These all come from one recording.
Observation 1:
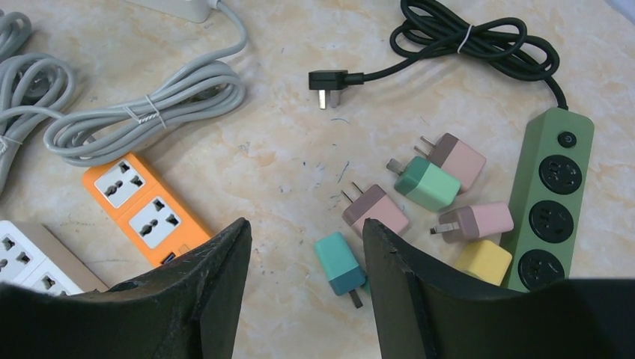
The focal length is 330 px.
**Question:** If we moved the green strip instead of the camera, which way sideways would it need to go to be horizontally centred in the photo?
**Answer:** left

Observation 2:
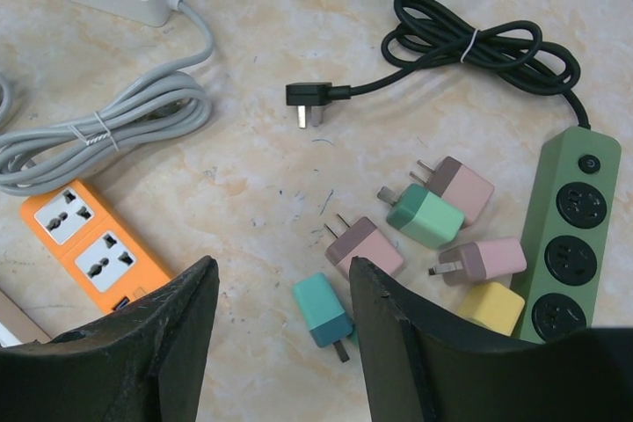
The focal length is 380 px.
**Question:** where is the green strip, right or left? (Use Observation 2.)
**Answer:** right

